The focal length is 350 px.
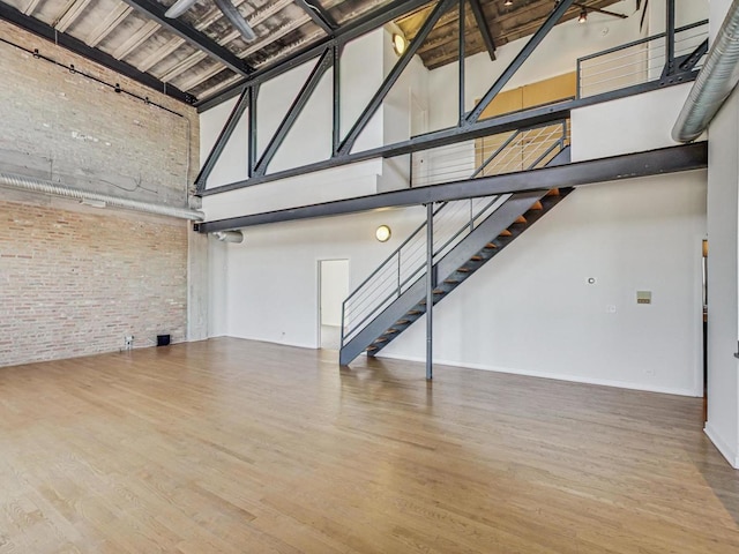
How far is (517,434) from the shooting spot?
3318 mm

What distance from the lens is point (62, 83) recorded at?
21.4 feet

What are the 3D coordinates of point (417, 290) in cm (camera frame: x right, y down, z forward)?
(72, 20, 527)

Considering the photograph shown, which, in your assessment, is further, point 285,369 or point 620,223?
point 285,369

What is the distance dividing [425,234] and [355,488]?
4.47m

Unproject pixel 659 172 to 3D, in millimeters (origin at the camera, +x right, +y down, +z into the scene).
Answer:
(2886, -1039, 3482)

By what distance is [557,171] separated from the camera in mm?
4004

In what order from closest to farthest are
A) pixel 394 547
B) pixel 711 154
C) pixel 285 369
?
pixel 394 547 < pixel 711 154 < pixel 285 369

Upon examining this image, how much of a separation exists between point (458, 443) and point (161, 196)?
7.96m

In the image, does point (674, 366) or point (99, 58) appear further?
point (99, 58)

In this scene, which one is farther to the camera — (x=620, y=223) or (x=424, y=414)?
(x=620, y=223)

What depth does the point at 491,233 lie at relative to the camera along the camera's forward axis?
4.68m

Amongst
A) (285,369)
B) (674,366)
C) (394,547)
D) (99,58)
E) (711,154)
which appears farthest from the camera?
(99,58)

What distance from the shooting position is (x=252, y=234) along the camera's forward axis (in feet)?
28.6

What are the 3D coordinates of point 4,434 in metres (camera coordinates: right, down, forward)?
(-3.47, 1.49, 3.32)

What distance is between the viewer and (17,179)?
5504mm

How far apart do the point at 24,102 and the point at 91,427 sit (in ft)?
20.2

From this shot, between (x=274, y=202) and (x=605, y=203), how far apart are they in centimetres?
551

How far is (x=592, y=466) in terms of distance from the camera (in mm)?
2740

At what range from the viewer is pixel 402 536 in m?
1.99

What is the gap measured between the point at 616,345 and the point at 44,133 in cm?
993

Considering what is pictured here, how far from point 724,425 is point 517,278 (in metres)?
2.83

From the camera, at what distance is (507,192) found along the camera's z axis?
14.1 ft
